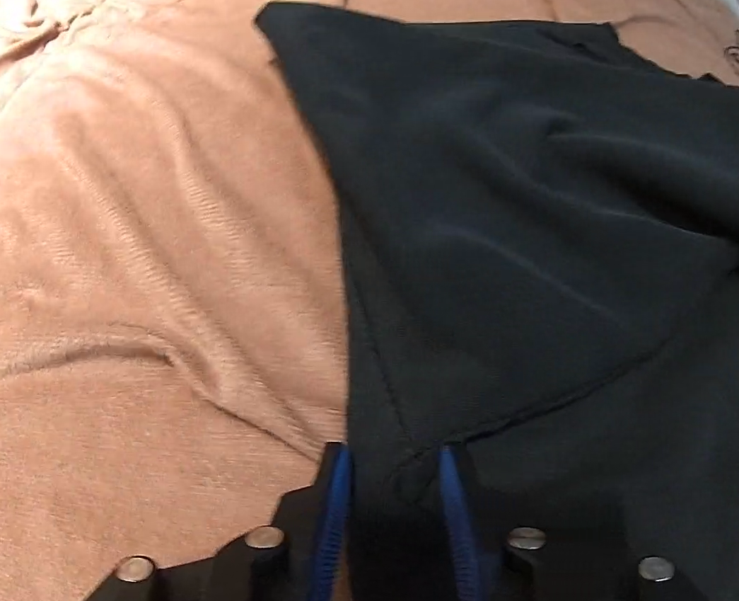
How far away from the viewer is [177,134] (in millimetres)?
177

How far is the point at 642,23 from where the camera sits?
34.4 cm

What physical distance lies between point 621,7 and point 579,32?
177 mm

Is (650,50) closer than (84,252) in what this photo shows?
No

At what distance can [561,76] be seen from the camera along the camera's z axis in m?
0.220

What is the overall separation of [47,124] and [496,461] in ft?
0.886

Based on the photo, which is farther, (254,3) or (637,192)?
(254,3)

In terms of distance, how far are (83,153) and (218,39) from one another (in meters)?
0.113

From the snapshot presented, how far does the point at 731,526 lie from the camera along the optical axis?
0.106 meters

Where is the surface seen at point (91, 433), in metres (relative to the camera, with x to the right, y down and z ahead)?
(-0.088, 0.039, 0.112)

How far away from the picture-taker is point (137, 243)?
146 mm

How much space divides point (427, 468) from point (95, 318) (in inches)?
4.71

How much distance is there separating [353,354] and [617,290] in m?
0.105

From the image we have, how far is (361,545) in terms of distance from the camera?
10.6 centimetres

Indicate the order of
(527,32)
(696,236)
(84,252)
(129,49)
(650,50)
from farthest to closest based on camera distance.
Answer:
(650,50) → (527,32) → (129,49) → (696,236) → (84,252)

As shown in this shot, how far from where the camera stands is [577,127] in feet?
0.661

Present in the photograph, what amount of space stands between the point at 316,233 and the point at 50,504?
5.20 inches

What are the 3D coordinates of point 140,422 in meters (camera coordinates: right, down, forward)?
(-0.070, 0.035, 0.117)

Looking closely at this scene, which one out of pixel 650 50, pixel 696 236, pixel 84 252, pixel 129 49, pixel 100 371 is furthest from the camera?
pixel 650 50

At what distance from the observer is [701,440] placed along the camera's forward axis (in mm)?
124

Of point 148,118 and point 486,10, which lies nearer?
point 148,118

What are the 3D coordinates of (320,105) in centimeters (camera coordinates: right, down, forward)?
(-2.3, -9.0, 18.7)

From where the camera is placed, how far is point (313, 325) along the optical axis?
138 mm
